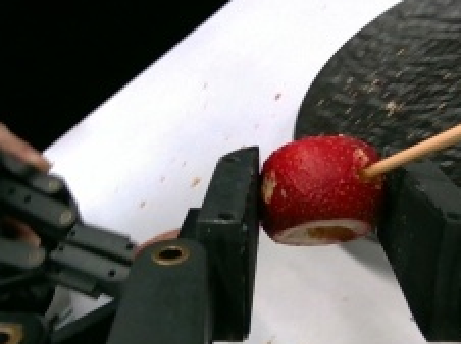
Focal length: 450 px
Question: Let's figure out how wide the red fruit chunk @ (319,202) is. Answer in m.
Answer: 0.026 metres

